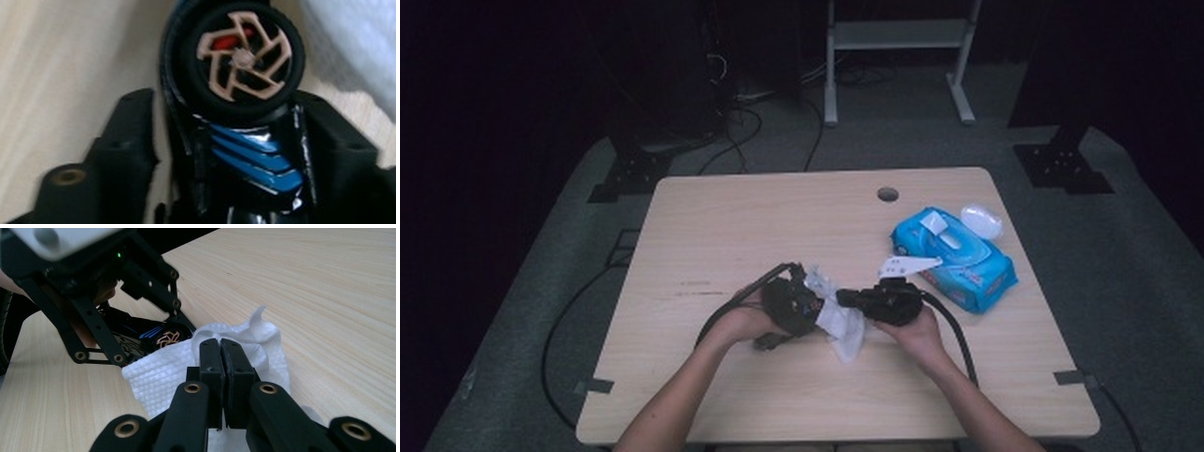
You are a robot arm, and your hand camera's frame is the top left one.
* **camera range to the spot at (x=247, y=110):** 3.2in.
* **the pinkish-spoked wheel near (x=241, y=60) depth value:** 3.3in.
* **camera-to-black toy car near (x=239, y=167) distance:** 3.2in.
